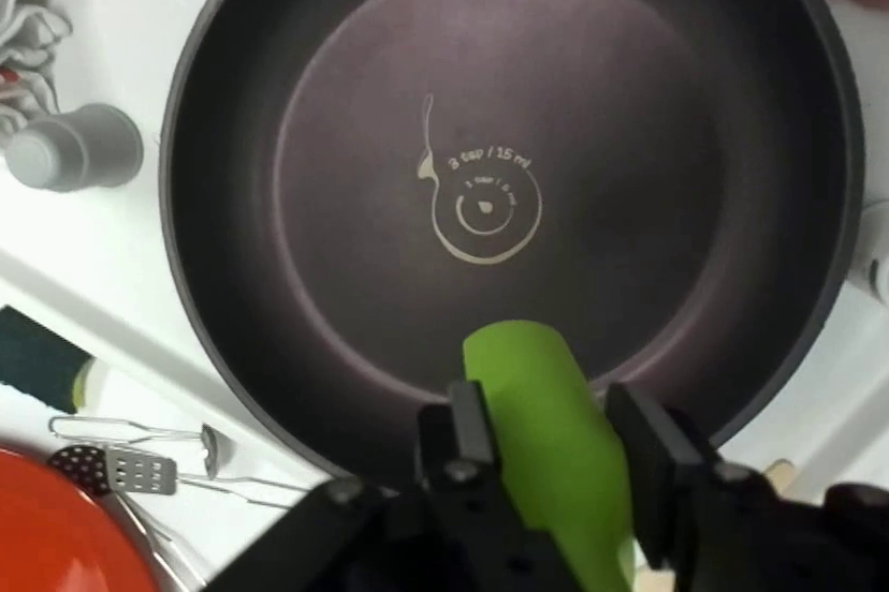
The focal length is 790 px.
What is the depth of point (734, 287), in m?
0.39
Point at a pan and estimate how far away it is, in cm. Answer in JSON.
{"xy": [487, 141], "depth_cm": 39.8}
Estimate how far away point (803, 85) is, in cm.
32.8
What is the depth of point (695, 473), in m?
0.13
